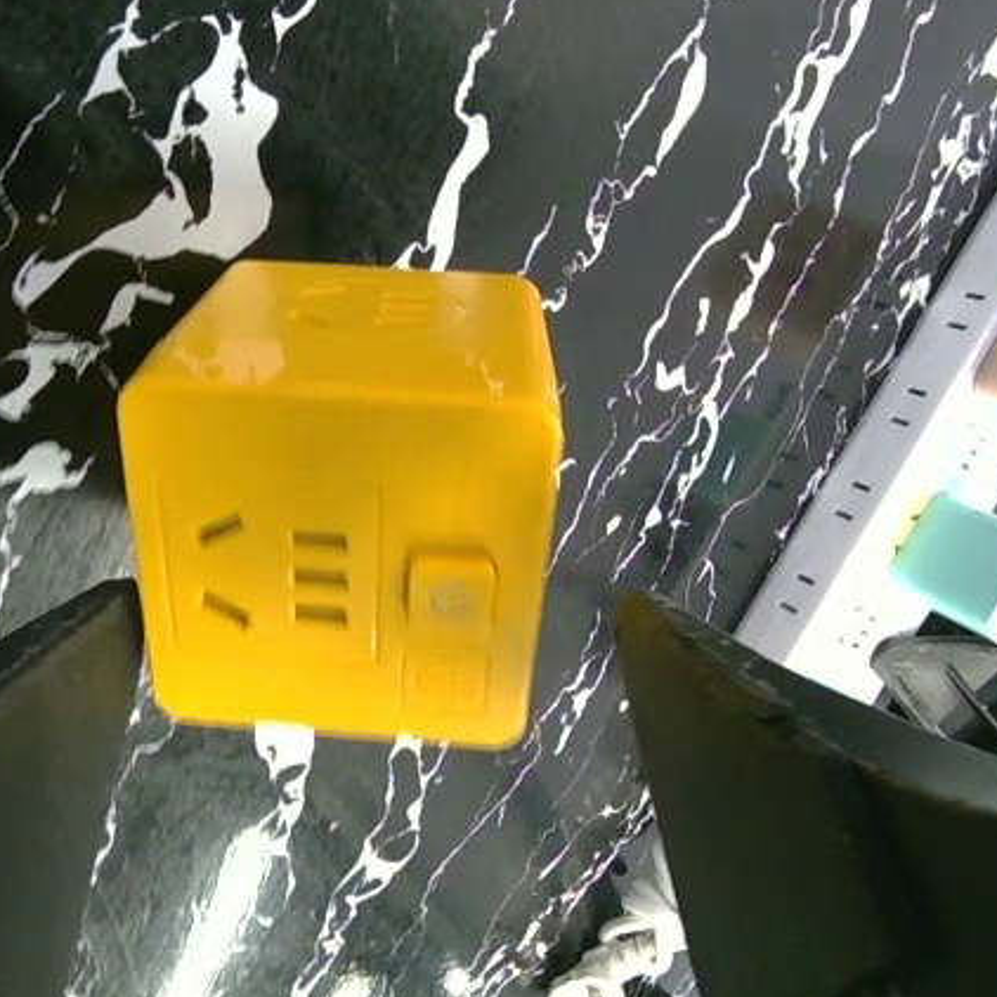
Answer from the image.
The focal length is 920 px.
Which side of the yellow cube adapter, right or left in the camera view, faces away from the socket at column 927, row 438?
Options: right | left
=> left
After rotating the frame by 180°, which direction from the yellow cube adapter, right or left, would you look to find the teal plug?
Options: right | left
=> left
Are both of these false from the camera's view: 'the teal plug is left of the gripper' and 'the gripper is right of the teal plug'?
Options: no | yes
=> yes
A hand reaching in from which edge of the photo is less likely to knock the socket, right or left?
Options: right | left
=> left
